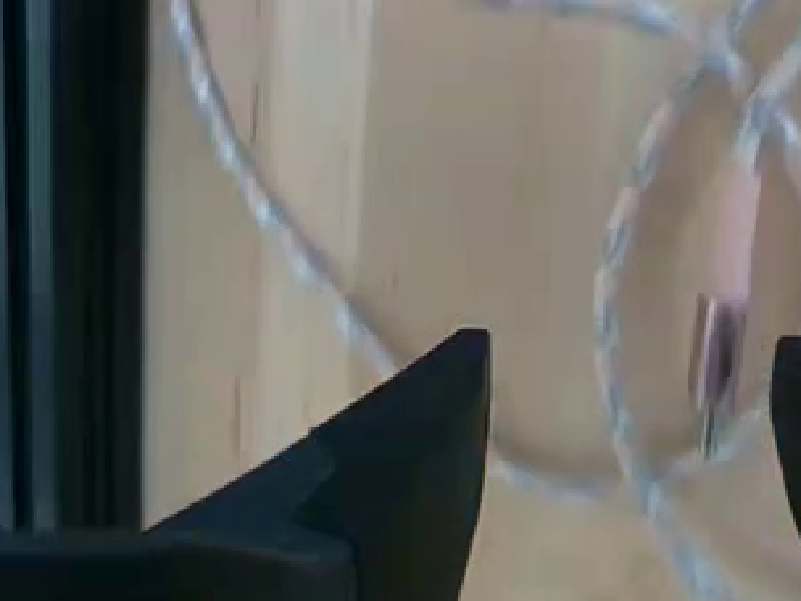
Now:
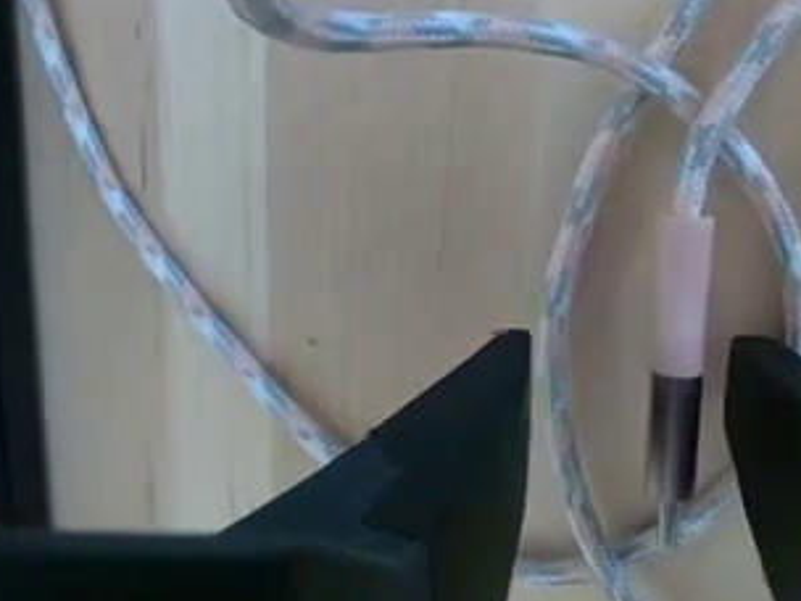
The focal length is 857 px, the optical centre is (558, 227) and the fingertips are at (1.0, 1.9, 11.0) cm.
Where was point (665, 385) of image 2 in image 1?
[708, 311]
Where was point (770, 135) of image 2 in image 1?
out of view
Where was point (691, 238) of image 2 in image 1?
[742, 192]
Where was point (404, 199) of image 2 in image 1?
[485, 155]
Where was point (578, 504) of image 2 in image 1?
[622, 431]
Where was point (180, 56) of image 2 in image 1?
[295, 28]
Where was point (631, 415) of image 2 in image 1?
[676, 346]
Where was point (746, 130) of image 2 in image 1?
[791, 108]
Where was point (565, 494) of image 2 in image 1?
[611, 421]
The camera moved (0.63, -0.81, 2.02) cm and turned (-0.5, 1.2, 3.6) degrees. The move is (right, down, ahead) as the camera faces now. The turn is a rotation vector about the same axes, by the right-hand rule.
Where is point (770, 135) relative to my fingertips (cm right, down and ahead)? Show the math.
Same point in image 1: out of view, so can't triangulate
Estimated depth ≈ 10.3 cm
Right of the camera = (x − centre x) × depth ÷ focal length = (770 − 558) × 10.3 ÷ 857 = 2.5 cm
Down from the camera = (y − centre y) × depth ÷ focal length = (135 − 227) × 10.3 ÷ 857 = -1.1 cm
Offset = (right, down, depth) − fingertips = (2.5, -1.1, 10.3) − (1.0, 1.9, 11.0) = (1.5, -3.0, -0.7) cm
Would closing now pinch that exact spot? no
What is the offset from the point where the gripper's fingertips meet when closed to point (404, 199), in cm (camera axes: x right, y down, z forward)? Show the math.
Same point in image 1: (485, 155)
Lens distortion: small
With the camera's turn undone = (485, 155) rotated by (0.5, -1.2, -3.6) degrees = (462, 153)
Disparity in x = 462 − 404 = 58 px
Pixels from centre = 462 − 558 = -96 px
Depth = (focal length × move right − pixels from centre × move ahead) ÷ disparity = (857 × 0.63 − (-96) × 2.02) ÷ 58 = (539.91 − (-193.92)) ÷ 58 = 733.83 ÷ 58 = 12.7 cm
Right of the camera = (x − centre x) × depth ÷ focal length = (404 − 558) × 12.7 ÷ 857 = -2.3 cm
Down from the camera = (y − centre y) × depth ÷ focal length = (199 − 227) × 12.7 ÷ 857 = -0.4 cm
Offset = (right, down, depth) − fingertips = (-2.3, -0.4, 12.7) − (1.0, 1.9, 11.0) = (-3.3, -2.3, 1.7) cm
Would closing now pinch that exact spot? no
